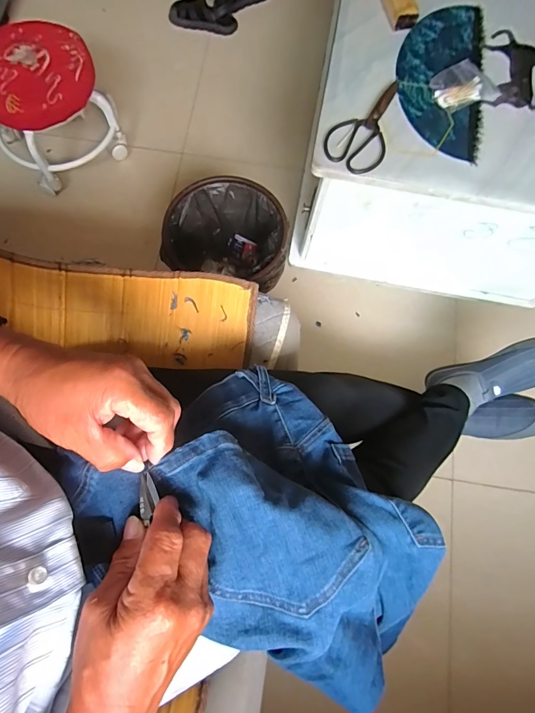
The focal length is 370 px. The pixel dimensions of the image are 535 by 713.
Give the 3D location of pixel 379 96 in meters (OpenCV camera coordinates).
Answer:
(0.191, -0.444, 0.678)

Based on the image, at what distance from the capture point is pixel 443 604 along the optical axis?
34.27 inches

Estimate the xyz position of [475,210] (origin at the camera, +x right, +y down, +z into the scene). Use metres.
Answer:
(0.365, -0.255, 0.695)

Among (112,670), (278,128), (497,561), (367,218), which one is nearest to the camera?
(112,670)

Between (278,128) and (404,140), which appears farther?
(278,128)

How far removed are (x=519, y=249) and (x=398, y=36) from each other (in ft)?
1.505

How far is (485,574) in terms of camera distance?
89.7 centimetres

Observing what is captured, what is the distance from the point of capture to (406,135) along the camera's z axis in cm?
66.6

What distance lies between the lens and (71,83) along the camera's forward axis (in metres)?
0.860

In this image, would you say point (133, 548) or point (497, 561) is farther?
point (497, 561)

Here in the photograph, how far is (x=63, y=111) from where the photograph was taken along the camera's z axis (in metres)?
0.865

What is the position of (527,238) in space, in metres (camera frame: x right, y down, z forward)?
(0.493, -0.221, 0.751)

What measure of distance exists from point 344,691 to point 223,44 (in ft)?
5.330

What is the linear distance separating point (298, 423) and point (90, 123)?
1.126 meters

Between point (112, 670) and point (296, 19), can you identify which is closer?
point (112, 670)

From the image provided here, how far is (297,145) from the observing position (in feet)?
3.549

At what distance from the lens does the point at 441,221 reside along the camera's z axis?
2.419 feet

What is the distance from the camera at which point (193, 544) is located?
26.5 centimetres

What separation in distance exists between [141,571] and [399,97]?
801 mm

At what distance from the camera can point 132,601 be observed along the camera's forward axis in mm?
225

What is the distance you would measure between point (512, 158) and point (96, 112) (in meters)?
1.024

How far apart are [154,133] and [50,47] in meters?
0.294

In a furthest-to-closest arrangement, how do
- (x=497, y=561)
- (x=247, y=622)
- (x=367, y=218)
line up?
(x=497, y=561) > (x=367, y=218) > (x=247, y=622)
